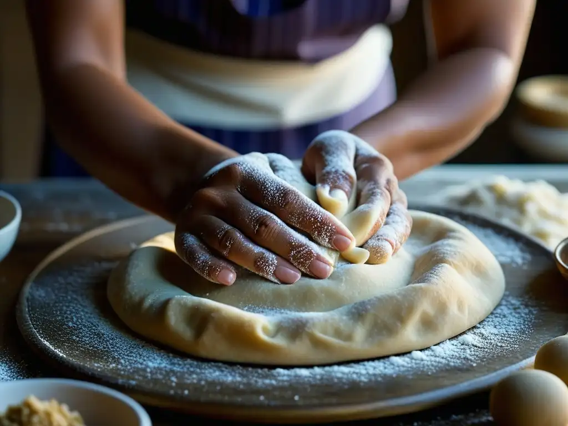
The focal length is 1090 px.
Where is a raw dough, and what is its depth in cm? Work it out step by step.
Pixel: (312, 306)
Opposite edges: (116, 312), (502, 289)
Span in pixels = √((502 − 116)² + (312 − 289)²) = 387 px
Actual span ≈ 33.0 cm
Distance from the camera = focal length × actual span ÷ span in pixels = 1090 × 33.0 ÷ 387 = 92.9 cm
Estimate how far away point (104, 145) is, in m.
1.11
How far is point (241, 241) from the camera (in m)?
0.94
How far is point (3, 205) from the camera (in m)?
1.13
